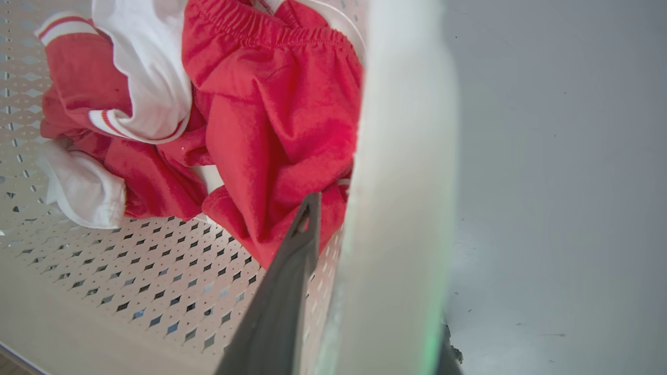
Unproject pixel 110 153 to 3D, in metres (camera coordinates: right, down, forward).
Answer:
(-0.186, -0.026, 0.212)

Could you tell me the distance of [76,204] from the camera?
0.621ft

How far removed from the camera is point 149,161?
21.7 cm

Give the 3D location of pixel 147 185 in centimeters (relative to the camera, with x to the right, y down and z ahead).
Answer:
(-16.2, 0.0, 22.4)

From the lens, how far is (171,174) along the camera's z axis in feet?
0.745

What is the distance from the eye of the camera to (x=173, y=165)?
232 mm

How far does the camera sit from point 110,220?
19.6 cm

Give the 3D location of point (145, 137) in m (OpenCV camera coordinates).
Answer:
(-0.144, -0.037, 0.196)

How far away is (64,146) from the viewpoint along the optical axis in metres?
0.212

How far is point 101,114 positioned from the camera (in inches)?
6.98

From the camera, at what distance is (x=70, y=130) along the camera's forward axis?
20.3cm

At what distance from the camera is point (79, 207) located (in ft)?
0.624
